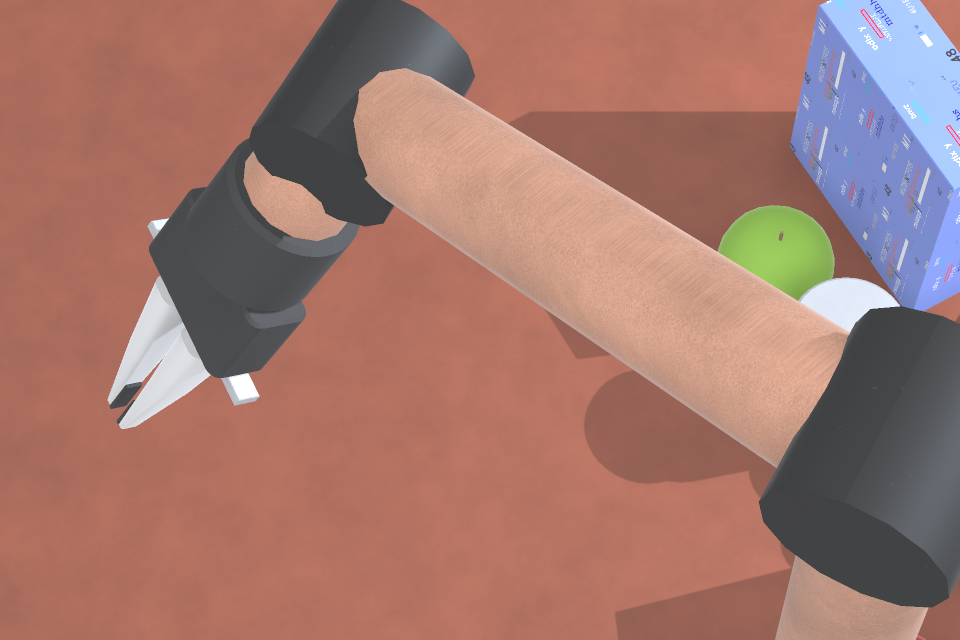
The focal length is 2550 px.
From this vantage point, how far off is pixel x=814, y=136? A rough figure will do. Approx. 1.8 metres.
Which is nearer in depth, pixel x=839, y=4 or pixel x=865, y=600? Pixel x=865, y=600.
Which one is deeper in the image, pixel x=189, y=271 or pixel x=242, y=561? Pixel x=242, y=561.
Camera distance of pixel x=388, y=379? A rough figure will do. Approx. 1.8 metres.
Range to pixel x=956, y=34? A rough figure will do. Approx. 1.9 metres.
What's the length of the vector from pixel x=814, y=136 to pixel x=388, y=379? A rough figure will do. Approx. 0.4 metres.
